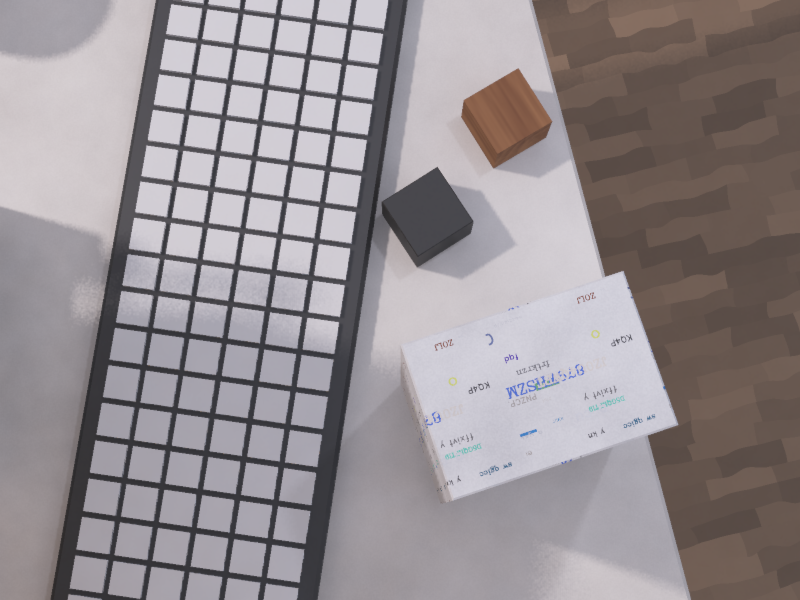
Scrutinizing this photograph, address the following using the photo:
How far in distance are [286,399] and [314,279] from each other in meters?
0.06

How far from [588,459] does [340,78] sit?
233 millimetres

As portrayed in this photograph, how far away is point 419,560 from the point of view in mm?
747

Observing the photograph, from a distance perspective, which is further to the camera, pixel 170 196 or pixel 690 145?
pixel 690 145

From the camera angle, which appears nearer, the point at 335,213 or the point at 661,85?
the point at 335,213

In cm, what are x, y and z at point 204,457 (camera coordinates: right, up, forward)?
(-9.7, -7.9, 74.0)

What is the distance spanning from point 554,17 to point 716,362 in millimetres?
394

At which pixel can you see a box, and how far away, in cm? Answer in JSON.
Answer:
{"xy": [533, 387], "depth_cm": 57.9}

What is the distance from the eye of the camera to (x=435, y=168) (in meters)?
0.74

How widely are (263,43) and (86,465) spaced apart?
23.3 cm

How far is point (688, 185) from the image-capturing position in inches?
59.85

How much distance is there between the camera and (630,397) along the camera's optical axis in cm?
57.8

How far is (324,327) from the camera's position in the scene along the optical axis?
0.75 meters

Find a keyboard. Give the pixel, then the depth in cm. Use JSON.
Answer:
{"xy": [232, 302], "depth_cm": 75.1}

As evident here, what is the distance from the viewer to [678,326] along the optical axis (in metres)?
1.50

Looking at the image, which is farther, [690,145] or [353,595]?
[690,145]

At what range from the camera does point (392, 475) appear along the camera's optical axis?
753mm

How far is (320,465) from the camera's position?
739mm

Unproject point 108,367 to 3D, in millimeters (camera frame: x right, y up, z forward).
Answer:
(-146, -34, 744)
